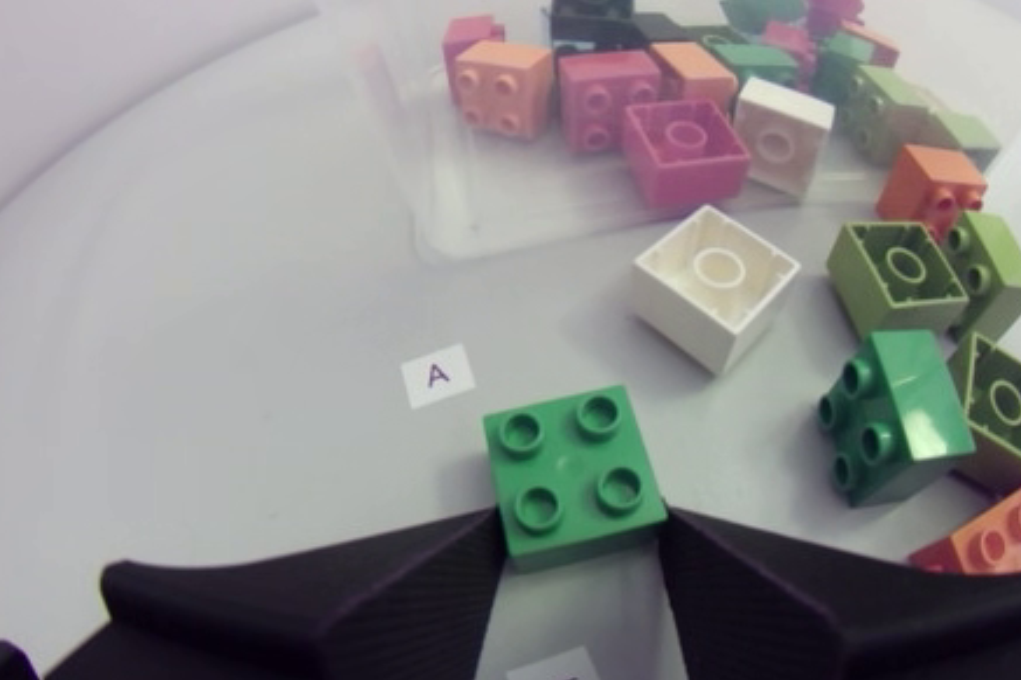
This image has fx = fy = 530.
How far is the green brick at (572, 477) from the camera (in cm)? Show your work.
Actual size ~ 3.0 cm
Opposite edges: (497, 496), (647, 459)
Apparent size = sqrt((647 - 497)**2 + (496 - 459)**2) = 154 px
Distance from the camera = focal length * actual size / apparent size = 530 * 3.0 / 154 = 10.3 cm
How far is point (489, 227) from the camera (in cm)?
15.2
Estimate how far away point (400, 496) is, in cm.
12.1
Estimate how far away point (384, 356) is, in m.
0.142
